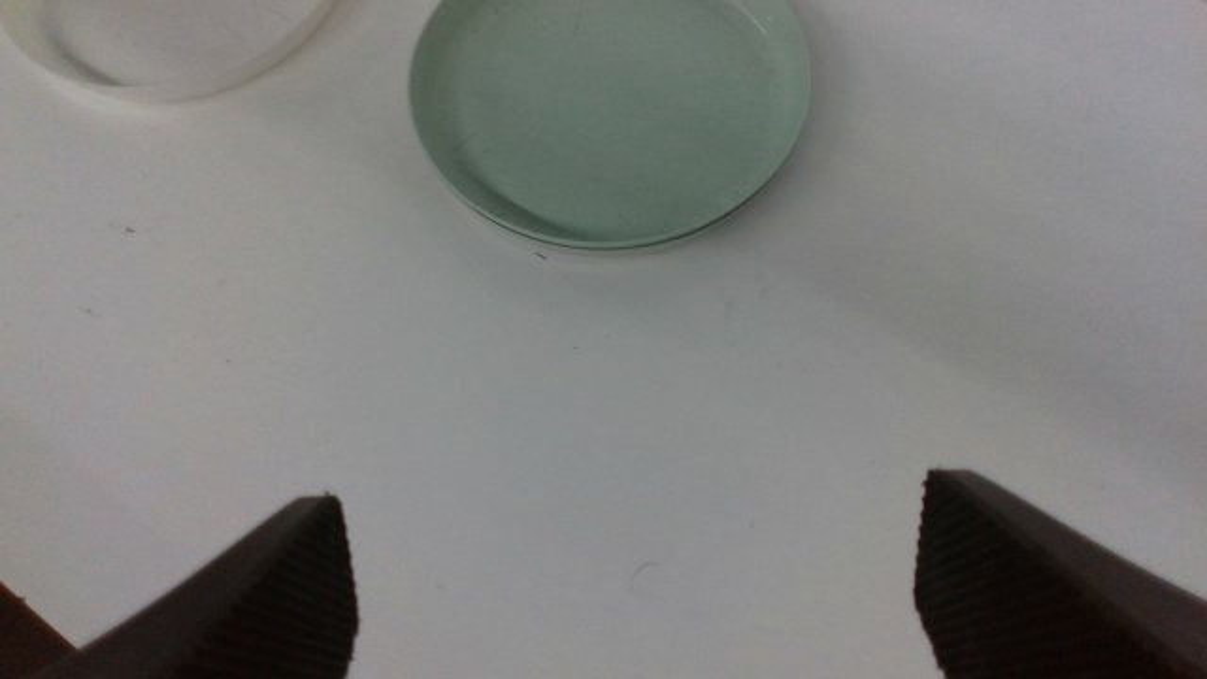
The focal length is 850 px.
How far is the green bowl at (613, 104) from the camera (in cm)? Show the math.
Real span ≈ 18.0 cm
Opposite edges: (415, 125), (802, 125)
Span in pixels = 802 − 415 = 387 px
Distance from the camera = focal length × real span ÷ span in pixels = 850 × 18.0 ÷ 387 = 39.5 cm
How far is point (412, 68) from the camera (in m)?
0.409
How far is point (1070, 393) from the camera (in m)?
0.354
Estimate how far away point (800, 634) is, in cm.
31.8
